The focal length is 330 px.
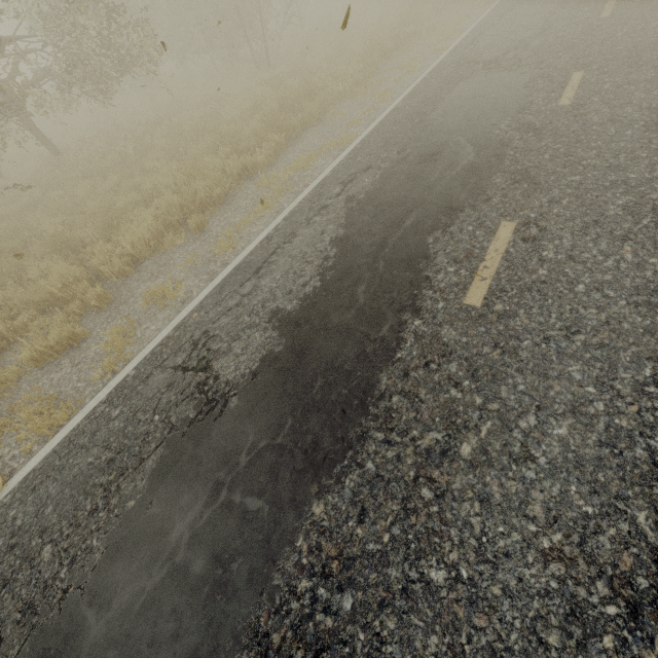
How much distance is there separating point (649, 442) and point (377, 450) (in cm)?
195

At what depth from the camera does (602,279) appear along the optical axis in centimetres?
331

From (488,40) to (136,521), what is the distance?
13.1m

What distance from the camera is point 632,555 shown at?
2.02 metres

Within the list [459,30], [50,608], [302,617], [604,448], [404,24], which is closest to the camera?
[302,617]

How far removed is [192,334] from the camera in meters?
4.42

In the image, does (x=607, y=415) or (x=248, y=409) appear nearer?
(x=607, y=415)

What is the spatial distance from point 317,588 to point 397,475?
0.95 meters

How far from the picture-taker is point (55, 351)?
16.8 ft

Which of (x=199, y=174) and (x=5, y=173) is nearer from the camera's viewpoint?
(x=199, y=174)

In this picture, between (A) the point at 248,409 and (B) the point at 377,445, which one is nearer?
(B) the point at 377,445

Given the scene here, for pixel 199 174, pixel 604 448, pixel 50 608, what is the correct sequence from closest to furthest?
1. pixel 604 448
2. pixel 50 608
3. pixel 199 174

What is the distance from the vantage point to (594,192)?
414cm

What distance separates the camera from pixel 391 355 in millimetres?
3342

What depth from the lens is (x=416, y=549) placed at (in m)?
2.29

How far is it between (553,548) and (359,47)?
46.6ft

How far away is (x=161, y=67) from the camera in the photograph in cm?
2045

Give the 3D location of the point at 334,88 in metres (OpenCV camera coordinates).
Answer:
(0.17, -7.06, 9.68)

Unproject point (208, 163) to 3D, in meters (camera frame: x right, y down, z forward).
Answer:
(-2.82, -3.86, 7.69)

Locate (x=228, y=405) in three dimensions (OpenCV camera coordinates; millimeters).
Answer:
(-1057, 808, 3471)

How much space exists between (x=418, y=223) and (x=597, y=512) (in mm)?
3666

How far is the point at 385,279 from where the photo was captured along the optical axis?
13.4ft

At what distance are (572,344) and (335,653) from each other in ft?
9.82
